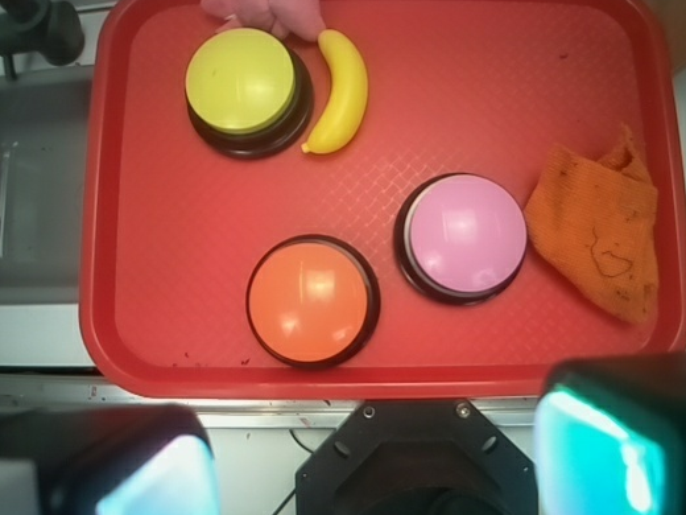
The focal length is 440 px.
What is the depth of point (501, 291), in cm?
29.0
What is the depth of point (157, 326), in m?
0.302
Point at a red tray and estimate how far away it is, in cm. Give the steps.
Position in the image: (505, 44)
Edges: (86, 182), (684, 182)
Apparent span = 684 - 86 = 598 px
Physical span ≈ 41.9 cm
Distance = focal length · physical span / apparent span = 440 · 41.9 / 598 = 30.8 cm
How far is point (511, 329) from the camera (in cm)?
29.9
